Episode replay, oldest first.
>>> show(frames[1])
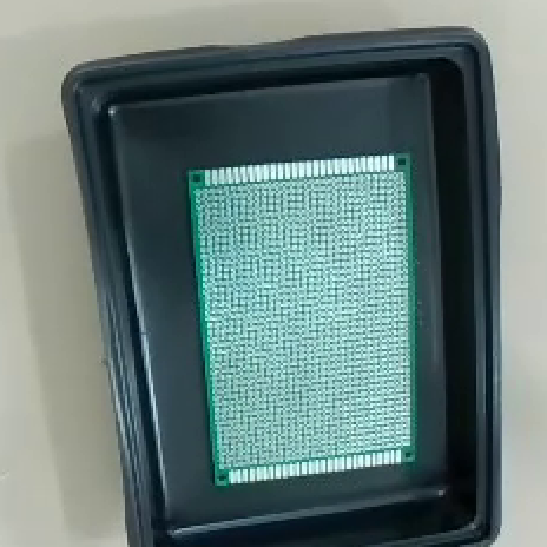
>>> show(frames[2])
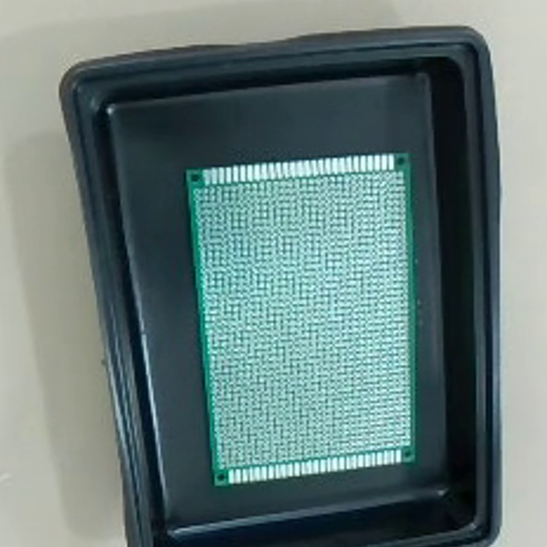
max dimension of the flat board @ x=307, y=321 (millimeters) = 117
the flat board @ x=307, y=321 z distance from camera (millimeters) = 303
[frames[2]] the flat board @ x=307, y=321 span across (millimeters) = 78
